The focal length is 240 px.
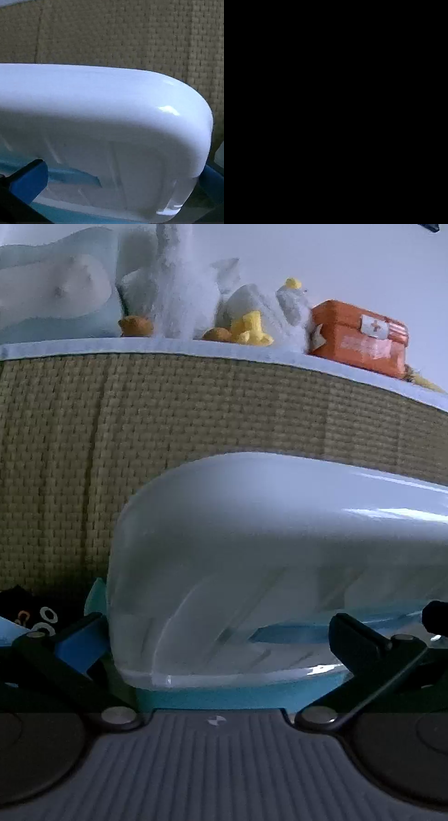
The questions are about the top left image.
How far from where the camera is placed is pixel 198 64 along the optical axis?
1.437 feet

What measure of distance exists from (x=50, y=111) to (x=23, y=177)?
3.4cm

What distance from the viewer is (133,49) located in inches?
18.23

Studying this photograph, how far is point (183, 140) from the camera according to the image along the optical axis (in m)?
0.091

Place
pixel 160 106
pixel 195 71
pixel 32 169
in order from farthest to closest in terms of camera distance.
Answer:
pixel 195 71, pixel 32 169, pixel 160 106

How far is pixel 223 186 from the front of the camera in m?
0.094

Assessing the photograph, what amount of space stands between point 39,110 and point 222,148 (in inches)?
13.04

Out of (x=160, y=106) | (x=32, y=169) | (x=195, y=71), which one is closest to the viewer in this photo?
(x=160, y=106)

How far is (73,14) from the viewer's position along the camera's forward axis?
1.597 feet

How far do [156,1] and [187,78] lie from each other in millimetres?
167

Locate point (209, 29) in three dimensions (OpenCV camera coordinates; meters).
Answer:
(0.190, -0.162, 0.428)

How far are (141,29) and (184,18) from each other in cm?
8.8

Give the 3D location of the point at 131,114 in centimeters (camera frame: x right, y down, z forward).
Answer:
(0.7, 0.1, 8.8)

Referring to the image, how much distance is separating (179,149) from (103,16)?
43.5 centimetres

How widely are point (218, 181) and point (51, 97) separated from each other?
0.081 metres

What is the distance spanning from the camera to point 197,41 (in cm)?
43.6

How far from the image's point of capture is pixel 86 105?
3.60 inches

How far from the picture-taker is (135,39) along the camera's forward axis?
1.512ft

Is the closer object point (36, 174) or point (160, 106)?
point (160, 106)

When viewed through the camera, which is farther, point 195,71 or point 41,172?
point 195,71

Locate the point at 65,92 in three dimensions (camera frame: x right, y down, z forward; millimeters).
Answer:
(-18, -8, 95)

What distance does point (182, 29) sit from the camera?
0.439 m
